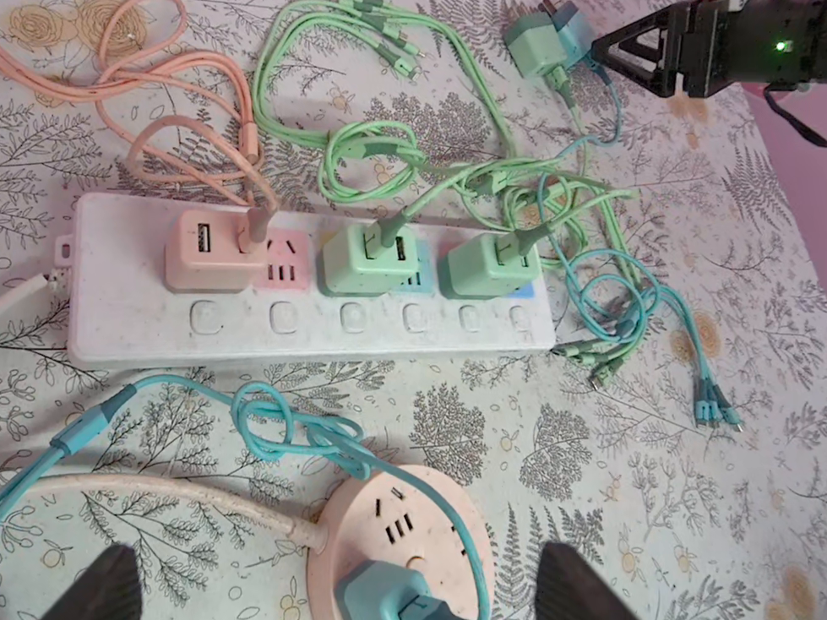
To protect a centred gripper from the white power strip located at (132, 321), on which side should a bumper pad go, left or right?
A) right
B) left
B)

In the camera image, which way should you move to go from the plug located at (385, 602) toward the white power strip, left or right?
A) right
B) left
B)

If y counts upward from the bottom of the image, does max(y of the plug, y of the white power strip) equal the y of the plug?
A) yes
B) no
B)

